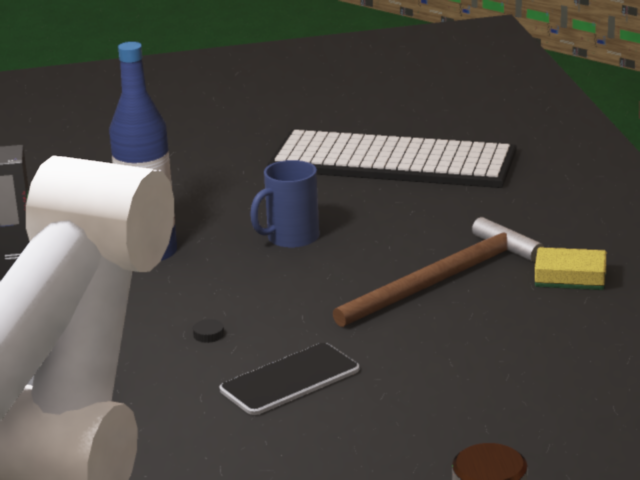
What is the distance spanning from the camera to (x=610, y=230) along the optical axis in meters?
2.349

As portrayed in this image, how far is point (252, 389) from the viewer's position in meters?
2.006

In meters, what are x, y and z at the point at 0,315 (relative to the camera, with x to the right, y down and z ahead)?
(-0.304, 0.072, 1.612)

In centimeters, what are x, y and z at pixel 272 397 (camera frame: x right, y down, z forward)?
(-5.6, 18.5, 198.8)

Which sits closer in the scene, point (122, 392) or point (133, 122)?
point (122, 392)

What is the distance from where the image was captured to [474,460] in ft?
5.517

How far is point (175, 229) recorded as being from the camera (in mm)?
2342

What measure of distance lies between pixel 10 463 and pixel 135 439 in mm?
129

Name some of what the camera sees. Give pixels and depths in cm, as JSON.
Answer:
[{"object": "sponge", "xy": [570, 268], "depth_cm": 219.5}, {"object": "keyboard", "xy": [399, 157], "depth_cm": 255.4}]

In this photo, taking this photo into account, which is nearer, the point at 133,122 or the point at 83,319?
the point at 83,319

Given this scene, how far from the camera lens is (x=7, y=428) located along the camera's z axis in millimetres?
1652

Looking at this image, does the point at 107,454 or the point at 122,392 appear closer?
the point at 107,454

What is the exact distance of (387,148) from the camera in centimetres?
258.3

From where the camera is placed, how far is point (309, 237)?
234.5cm

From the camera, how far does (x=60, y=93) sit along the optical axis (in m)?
2.882

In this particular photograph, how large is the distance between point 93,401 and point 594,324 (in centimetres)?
73.4

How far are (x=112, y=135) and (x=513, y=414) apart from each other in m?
0.674

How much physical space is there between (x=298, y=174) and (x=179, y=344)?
0.361 meters
